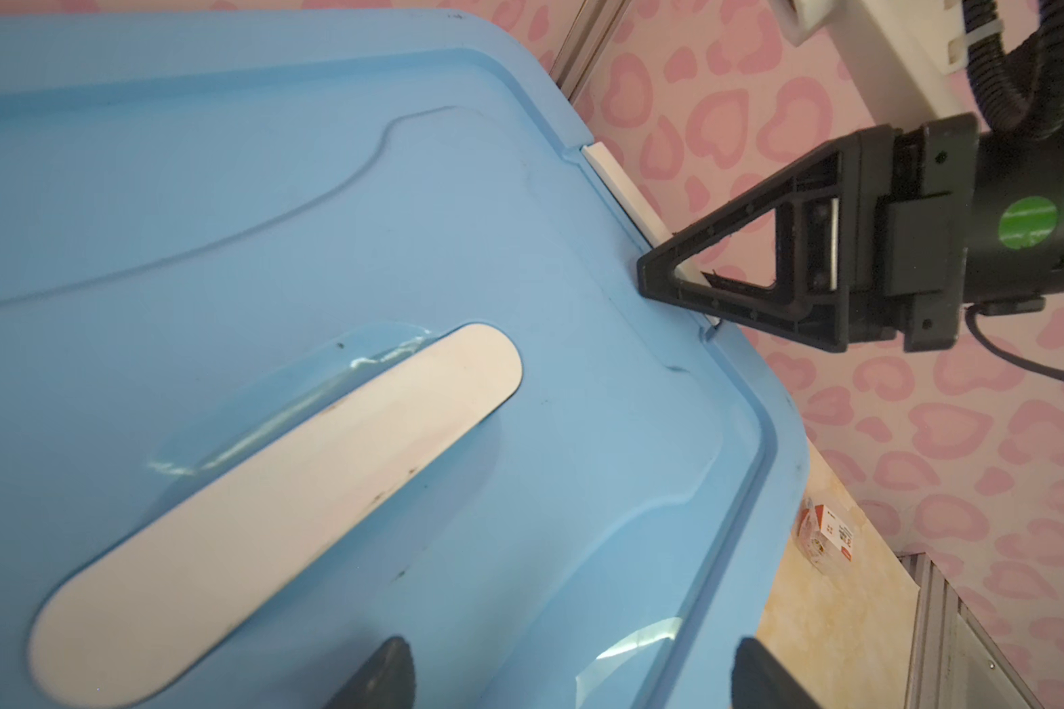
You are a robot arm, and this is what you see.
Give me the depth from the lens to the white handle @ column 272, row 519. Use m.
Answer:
0.094 meters
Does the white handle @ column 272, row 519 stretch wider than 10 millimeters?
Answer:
Yes
